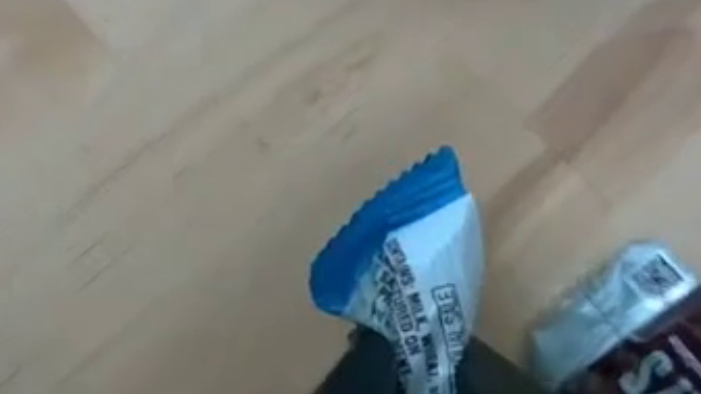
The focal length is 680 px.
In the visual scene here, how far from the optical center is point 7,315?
0.424ft

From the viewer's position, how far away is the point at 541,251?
0.118 metres

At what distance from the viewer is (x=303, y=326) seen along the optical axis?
12.1cm

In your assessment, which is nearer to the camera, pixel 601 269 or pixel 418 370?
pixel 418 370

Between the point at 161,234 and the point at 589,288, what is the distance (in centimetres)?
7.8

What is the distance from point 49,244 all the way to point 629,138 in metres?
0.110

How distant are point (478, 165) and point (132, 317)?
70 mm

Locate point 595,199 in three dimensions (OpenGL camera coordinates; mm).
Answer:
(43, 0, -118)

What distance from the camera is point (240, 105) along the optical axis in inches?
5.13

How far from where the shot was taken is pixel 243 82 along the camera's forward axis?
0.131 m

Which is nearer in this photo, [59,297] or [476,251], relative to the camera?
[476,251]

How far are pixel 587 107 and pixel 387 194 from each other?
0.138 ft

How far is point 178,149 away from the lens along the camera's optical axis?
130 millimetres

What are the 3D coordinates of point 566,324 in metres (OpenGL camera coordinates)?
(0.036, -0.021, -0.110)

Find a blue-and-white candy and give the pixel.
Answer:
(422, 290)

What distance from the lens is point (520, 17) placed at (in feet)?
0.414

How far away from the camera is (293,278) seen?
0.123 meters

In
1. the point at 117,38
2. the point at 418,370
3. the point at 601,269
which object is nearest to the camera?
the point at 418,370
